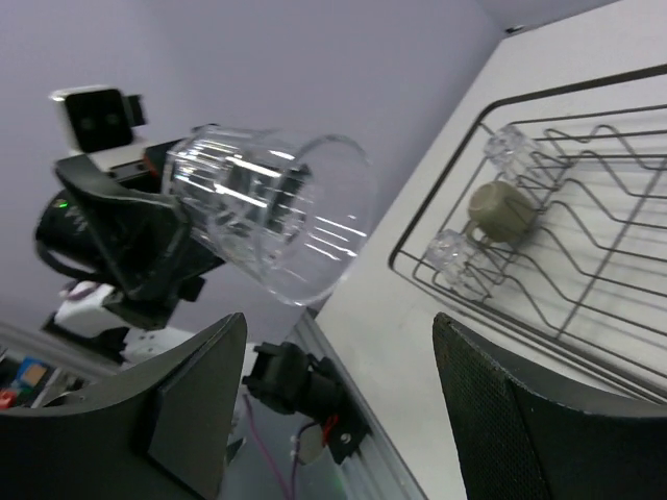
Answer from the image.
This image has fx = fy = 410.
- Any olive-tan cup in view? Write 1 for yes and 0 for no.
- 1
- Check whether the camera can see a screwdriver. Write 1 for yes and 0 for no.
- 0
